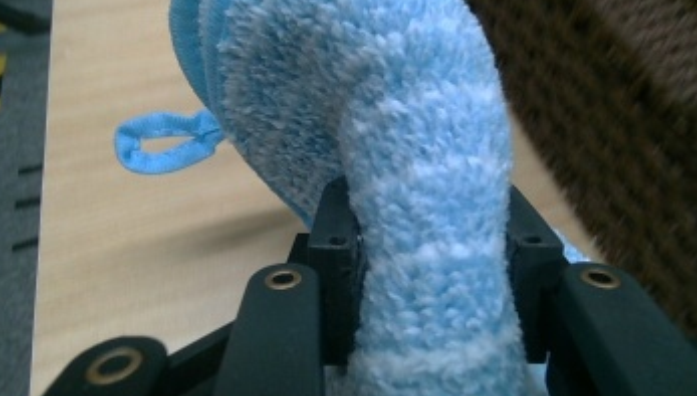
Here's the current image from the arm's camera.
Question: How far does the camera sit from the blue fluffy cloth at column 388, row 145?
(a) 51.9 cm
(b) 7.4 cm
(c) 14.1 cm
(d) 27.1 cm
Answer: (b) 7.4 cm

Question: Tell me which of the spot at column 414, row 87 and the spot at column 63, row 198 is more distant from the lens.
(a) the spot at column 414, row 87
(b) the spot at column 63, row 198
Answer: (b) the spot at column 63, row 198

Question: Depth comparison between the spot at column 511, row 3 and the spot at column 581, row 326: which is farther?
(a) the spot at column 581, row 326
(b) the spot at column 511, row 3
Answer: (b) the spot at column 511, row 3

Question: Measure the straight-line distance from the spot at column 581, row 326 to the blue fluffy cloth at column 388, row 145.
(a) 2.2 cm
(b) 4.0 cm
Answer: (b) 4.0 cm

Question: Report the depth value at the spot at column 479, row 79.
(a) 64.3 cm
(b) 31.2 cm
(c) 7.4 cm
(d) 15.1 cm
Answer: (c) 7.4 cm

